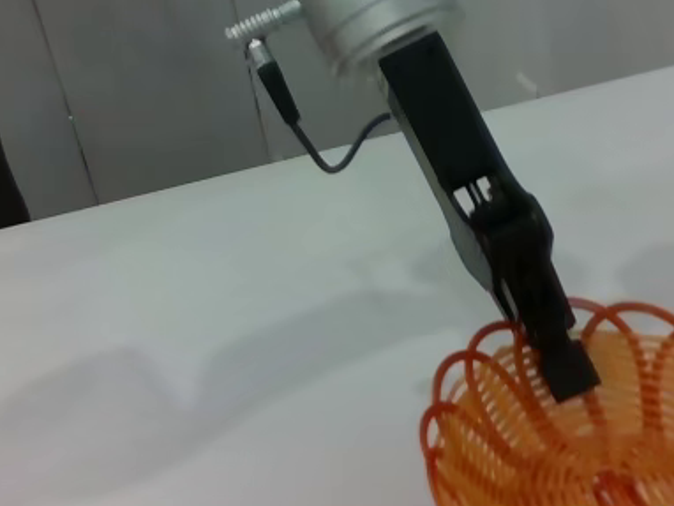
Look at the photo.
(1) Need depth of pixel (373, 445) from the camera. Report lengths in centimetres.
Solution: About 50.3 cm.
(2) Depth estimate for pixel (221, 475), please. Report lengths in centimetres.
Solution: About 49.9 cm.
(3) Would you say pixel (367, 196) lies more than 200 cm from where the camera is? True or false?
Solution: False.
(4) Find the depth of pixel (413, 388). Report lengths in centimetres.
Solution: About 53.5 cm.
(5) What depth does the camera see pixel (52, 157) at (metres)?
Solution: About 1.911 m.
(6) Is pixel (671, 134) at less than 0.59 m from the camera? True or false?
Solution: False.
